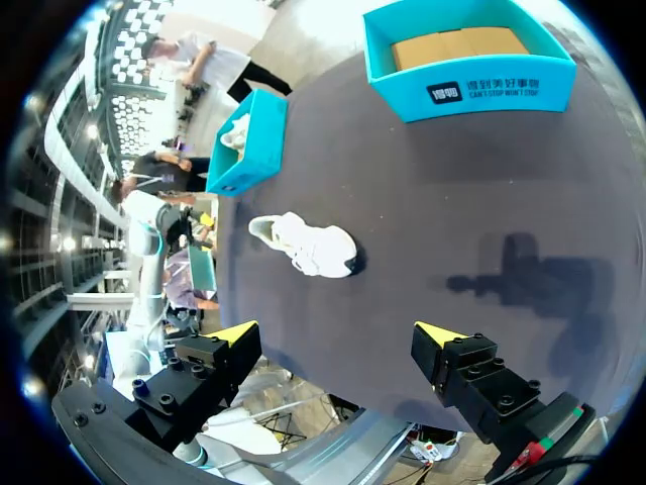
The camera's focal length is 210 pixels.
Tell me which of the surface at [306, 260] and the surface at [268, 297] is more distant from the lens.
the surface at [268, 297]
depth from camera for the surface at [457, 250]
about 31.7 centimeters
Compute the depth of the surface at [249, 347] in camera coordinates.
about 9.0 centimeters
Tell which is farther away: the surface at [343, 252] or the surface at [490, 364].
the surface at [343, 252]
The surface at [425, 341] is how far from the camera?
about 9.7 centimeters
